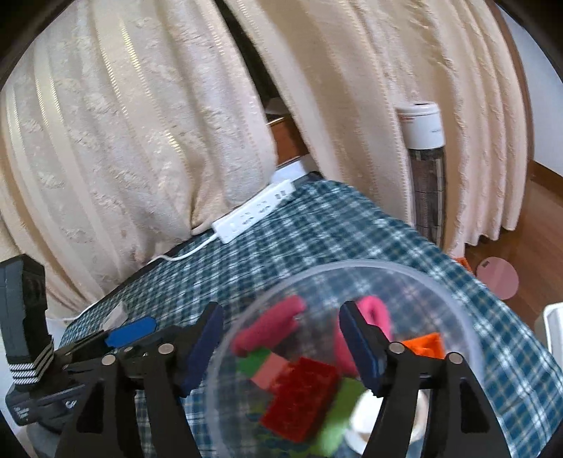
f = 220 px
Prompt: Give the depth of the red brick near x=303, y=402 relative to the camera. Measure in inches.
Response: Roughly 4.8 in

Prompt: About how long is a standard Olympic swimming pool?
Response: An Olympic swimming pool is 50 metres long.

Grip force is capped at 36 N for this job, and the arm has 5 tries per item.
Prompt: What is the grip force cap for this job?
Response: The grip force is capped at 36 N.

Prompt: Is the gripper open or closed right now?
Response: Open

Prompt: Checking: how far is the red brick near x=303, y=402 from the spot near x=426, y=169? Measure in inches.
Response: Roughly 20.9 in

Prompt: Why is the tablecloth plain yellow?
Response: The tablecloth isn't plain yellow; it has a blue-green and white checked pattern.

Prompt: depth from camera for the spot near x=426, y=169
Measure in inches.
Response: Roughly 16.4 in

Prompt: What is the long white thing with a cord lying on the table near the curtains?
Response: A power strip

